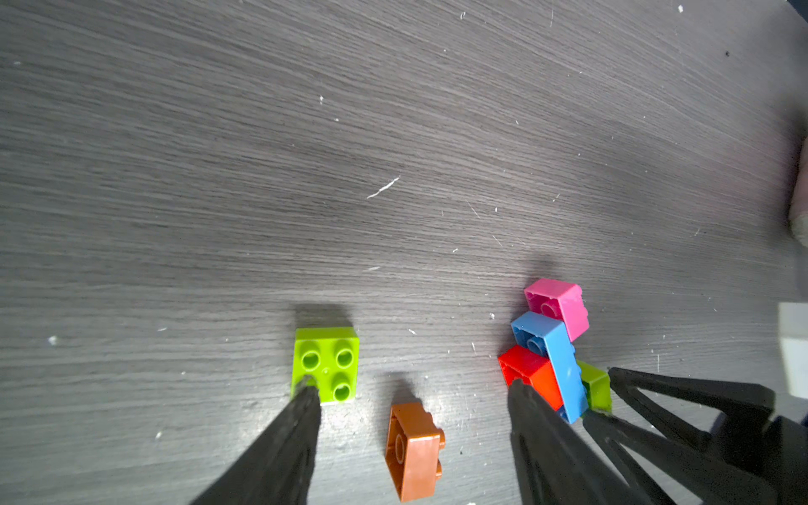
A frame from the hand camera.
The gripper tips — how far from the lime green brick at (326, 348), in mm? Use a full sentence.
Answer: The Euclidean distance from the gripper fingertips to the lime green brick at (326, 348) is 58mm.
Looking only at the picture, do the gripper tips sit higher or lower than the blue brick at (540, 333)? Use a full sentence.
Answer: The gripper tips are lower in the picture.
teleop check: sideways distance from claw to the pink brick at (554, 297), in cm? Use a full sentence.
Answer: In the left-right direction, the pink brick at (554, 297) is displaced from the claw by 9.5cm to the right.
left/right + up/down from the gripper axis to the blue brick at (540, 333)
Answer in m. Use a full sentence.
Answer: Aligning the claw with the blue brick at (540, 333) in gripper coordinates takes 0.083m to the right and 0.040m down.
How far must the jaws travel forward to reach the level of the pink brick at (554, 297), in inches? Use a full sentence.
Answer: Measured along the approach axis, the fingertips are short of the pink brick at (554, 297) by 3.5in.
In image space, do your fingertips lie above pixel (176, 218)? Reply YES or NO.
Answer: NO.
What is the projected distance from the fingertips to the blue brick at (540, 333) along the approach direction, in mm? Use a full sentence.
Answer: The approach-axis offset between the TCP and the blue brick at (540, 333) is 74mm.
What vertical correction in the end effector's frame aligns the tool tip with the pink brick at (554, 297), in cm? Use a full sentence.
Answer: For the arm to point straight at the pink brick at (554, 297), its up/down shift in the tool frame is 2.5cm down.
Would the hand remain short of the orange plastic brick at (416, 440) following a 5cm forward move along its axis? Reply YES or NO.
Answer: NO
